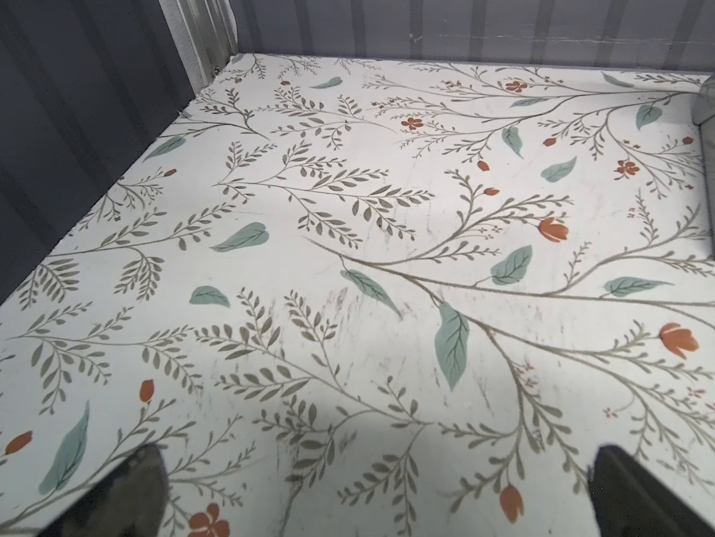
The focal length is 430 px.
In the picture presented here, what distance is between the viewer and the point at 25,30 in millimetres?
278

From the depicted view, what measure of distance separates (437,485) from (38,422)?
168 mm

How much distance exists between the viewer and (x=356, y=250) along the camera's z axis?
23.3 centimetres

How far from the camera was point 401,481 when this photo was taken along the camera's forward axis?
164 mm

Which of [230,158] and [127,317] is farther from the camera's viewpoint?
[230,158]

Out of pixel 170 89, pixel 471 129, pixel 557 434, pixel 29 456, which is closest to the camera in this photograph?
pixel 557 434

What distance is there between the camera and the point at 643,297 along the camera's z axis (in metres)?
0.196

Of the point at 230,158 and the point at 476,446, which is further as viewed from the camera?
the point at 230,158

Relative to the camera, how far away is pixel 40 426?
196 millimetres

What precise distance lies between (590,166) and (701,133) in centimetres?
7.7

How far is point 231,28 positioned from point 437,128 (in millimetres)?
260

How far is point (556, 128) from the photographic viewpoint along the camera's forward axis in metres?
0.278

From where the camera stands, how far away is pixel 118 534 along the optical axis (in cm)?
8.5

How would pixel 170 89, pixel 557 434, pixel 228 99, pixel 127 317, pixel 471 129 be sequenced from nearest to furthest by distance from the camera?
pixel 557 434 < pixel 127 317 < pixel 471 129 < pixel 228 99 < pixel 170 89

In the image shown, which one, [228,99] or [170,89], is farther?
[170,89]

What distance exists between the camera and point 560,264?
21.2 centimetres

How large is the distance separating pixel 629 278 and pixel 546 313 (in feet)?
0.155

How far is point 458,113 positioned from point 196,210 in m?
0.190

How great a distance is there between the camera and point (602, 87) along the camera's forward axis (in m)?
0.302

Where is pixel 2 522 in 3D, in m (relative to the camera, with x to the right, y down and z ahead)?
(-0.130, 0.086, 0.175)

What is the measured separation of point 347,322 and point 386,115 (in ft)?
0.545

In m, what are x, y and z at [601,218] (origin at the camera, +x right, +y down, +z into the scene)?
(0.135, -0.027, 0.227)

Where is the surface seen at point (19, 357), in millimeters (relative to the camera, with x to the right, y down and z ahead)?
(-159, 38, 218)
